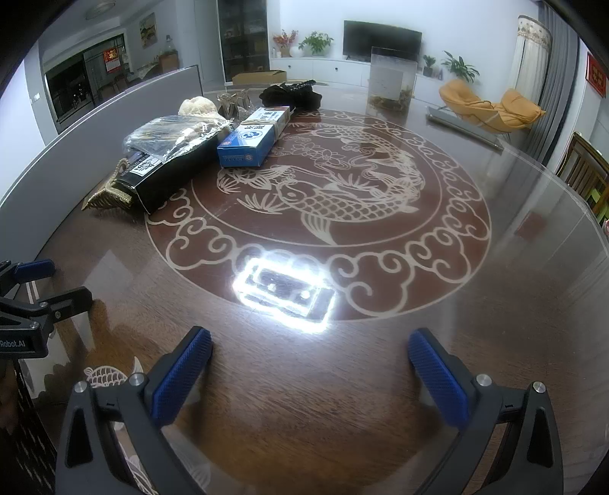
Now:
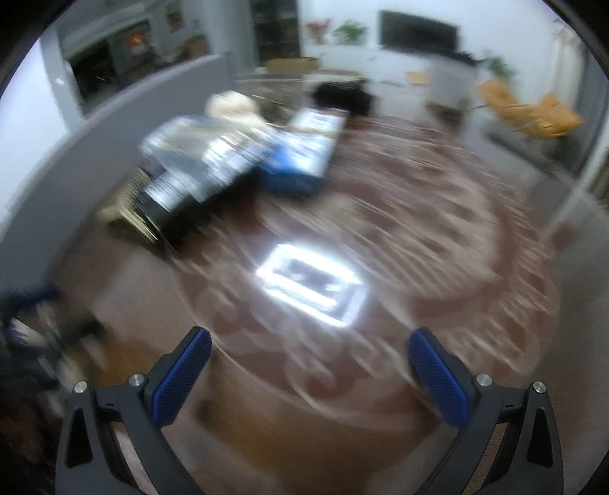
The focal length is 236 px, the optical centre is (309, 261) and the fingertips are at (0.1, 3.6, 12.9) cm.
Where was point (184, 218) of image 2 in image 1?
[158, 187]
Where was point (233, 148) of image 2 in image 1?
[197, 133]
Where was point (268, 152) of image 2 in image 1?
[225, 136]
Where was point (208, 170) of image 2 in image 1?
[176, 150]
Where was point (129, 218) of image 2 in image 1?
[112, 191]
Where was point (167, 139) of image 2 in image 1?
[143, 131]
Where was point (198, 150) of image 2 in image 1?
[168, 137]
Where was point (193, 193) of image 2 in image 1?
[165, 166]
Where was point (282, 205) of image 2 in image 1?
[236, 176]
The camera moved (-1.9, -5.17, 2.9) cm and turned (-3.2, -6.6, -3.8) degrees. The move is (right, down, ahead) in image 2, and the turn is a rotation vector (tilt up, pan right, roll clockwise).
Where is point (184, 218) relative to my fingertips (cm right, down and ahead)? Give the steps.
Match in image 1: (158, 187)
Lens distortion: too large to triangulate
Depth by eye ≈ 15.1 cm
Right of the camera ≈ -9.0 cm
Down from the camera ≈ -3.1 cm
Offset = (right, down, depth) - fingertips = (-9.0, -3.1, 15.1) - (0.1, 3.6, 12.9) = (-9.1, -6.7, 2.2) cm
Between the fingers? no
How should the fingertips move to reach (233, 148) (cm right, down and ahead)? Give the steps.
Match in image 1: (197, 133)
Lens distortion: too large to triangulate
Depth by eye ≈ 14.8 cm
Right of the camera ≈ -5.4 cm
Down from the camera ≈ -8.1 cm
Offset = (right, down, depth) - fingertips = (-5.4, -8.1, 14.8) - (0.1, 3.6, 12.9) = (-5.5, -11.7, 1.9) cm
Between the fingers? no
